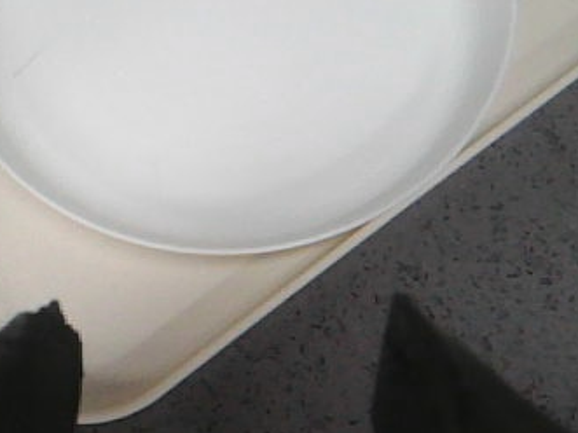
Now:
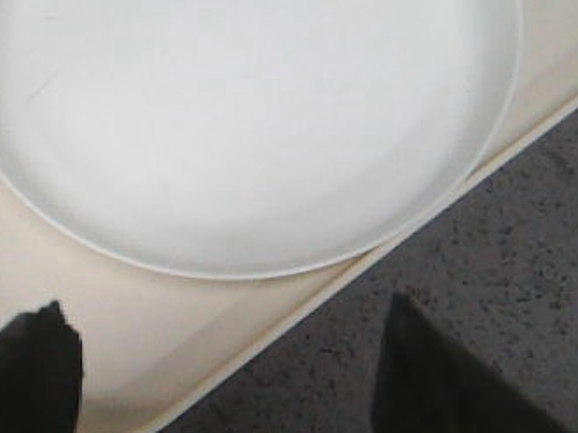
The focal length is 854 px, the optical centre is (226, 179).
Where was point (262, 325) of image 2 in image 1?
[253, 301]
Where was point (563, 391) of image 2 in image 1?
[552, 367]
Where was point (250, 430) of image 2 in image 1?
[240, 405]
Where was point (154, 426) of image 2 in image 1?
[144, 401]
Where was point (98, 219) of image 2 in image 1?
[88, 194]
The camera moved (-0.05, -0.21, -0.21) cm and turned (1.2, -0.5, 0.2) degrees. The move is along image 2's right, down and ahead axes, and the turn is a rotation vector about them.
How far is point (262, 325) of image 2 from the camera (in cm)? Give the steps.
In image 1: (253, 301)
Lens distortion: small
With the camera's turn undone = (253, 301) rotated by (-1.2, 0.5, -0.2) degrees = (261, 319)
Parallax in y = 319 - 325 = -6 px, too small to triangulate
Estimated depth ~ 25.5 cm
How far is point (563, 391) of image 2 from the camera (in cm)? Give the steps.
In image 1: (552, 367)
Lens distortion: small
With the camera's turn undone = (552, 367) rotated by (-1.2, 0.5, -0.2) degrees = (563, 385)
Parallax in y = 385 - 391 = -6 px, too small to triangulate
Estimated depth ~ 24.7 cm
